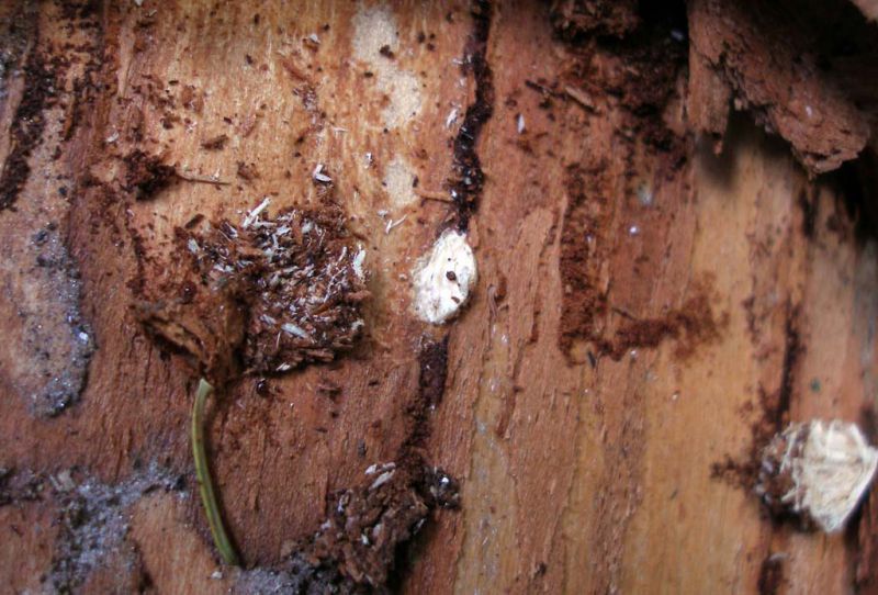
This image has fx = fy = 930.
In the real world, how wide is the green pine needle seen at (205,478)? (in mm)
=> 1 mm
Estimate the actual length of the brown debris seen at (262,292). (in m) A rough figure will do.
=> 0.02 m
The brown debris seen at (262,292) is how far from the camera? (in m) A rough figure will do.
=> 0.09 m
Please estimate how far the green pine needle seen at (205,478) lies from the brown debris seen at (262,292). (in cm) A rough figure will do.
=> 2 cm
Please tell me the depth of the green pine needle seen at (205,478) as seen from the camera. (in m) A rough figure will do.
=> 0.09 m
